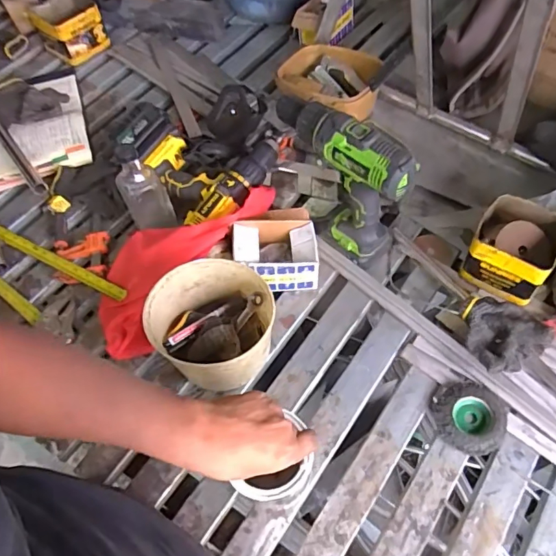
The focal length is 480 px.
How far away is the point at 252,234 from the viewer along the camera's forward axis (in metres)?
0.748

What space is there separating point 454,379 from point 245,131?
0.578 m

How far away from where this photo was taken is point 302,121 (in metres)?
0.671

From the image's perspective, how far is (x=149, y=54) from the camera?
1117 mm

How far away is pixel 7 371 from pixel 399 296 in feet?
1.742

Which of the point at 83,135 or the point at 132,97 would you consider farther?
the point at 132,97

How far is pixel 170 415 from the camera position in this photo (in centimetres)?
45.4

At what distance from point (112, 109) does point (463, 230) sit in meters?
0.733

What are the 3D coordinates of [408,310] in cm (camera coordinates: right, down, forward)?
(20.2, 5.3, 72.5)

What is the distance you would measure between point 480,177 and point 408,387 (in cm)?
43.6

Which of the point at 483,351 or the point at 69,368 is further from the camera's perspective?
the point at 483,351

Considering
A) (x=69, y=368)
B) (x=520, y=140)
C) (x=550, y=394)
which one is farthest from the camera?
(x=520, y=140)

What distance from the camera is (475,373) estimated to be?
2.146 feet

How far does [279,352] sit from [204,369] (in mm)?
154

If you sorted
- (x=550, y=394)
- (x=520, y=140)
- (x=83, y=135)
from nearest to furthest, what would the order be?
(x=550, y=394)
(x=520, y=140)
(x=83, y=135)

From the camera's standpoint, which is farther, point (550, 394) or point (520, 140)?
point (520, 140)

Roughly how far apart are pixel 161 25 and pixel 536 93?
2.688 ft

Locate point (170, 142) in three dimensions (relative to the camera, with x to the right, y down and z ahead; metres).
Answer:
(-0.184, -0.232, 0.856)

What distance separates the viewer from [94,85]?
1059mm

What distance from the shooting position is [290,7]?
1.089 metres

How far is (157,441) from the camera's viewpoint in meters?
0.448

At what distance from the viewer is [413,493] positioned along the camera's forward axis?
0.590m

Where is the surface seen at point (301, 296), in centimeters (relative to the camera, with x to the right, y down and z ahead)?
(3.9, 3.2, 76.4)
